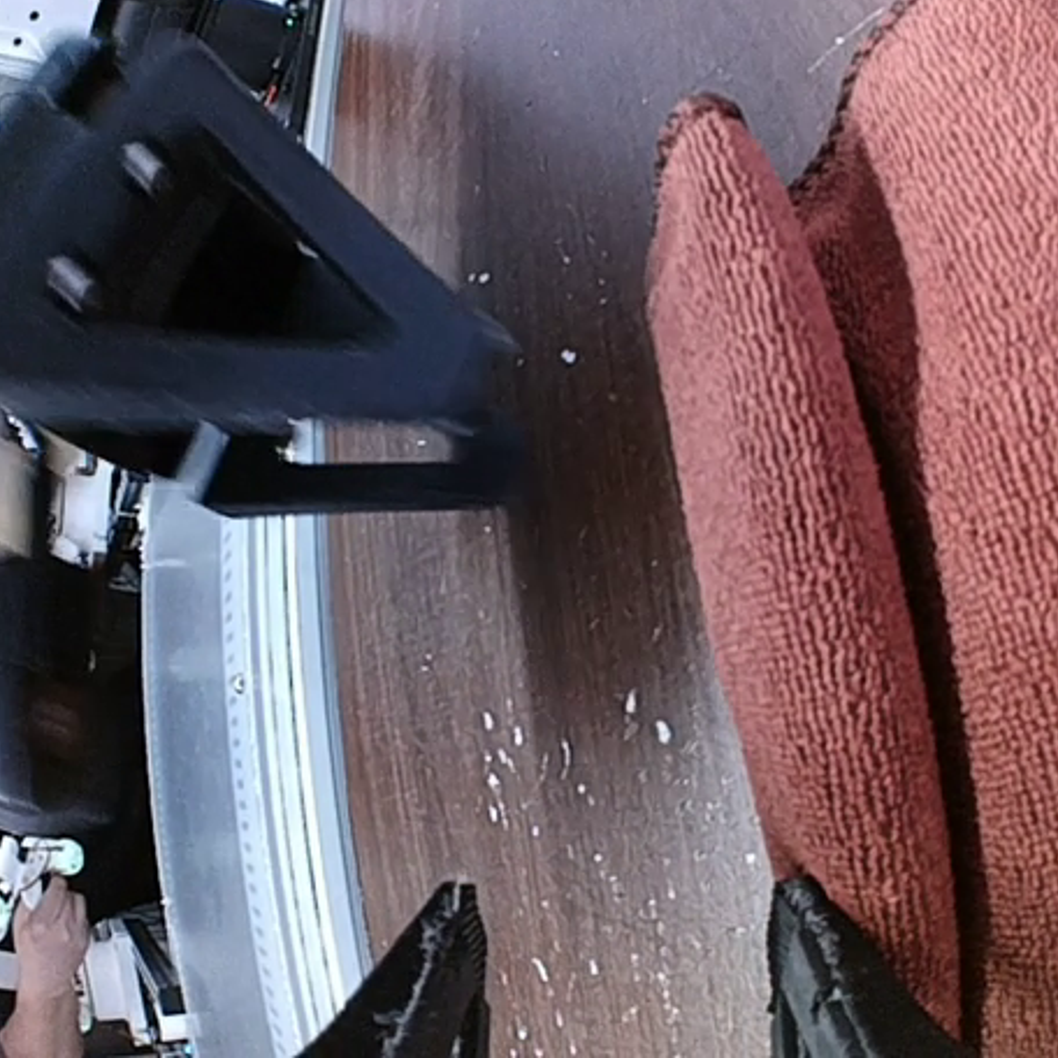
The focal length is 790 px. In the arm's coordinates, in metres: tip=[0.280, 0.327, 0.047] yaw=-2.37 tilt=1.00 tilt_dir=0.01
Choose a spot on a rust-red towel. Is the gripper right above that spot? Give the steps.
Rust-red towel: at (1003, 374)
Where the gripper would land: (789, 864)
Offset right in the picture: about 0.050 m
Offset up in the picture: about 0.062 m
Picture right, in the arm's axes = (cos(yaw), sin(yaw)) = (cos(-2.37), sin(-2.37)) = (-0.717, -0.697)
Picture up, in the arm's axes = (-sin(yaw), cos(yaw)) = (0.697, -0.717)
Move = offset right * picture right + offset up * picture up = 0.050 * (-0.717, -0.697) + 0.062 * (0.697, -0.717) = (0.007, -0.079) m
Goal = tip + move = (0.280, 0.327) + (0.007, -0.079) = (0.287, 0.248) m
Length of the move = sqrt(0.007^2 + (-0.079)^2) = 0.079 m
Lined up (within 0.02 m)? 0.079 >= 0.02, so no
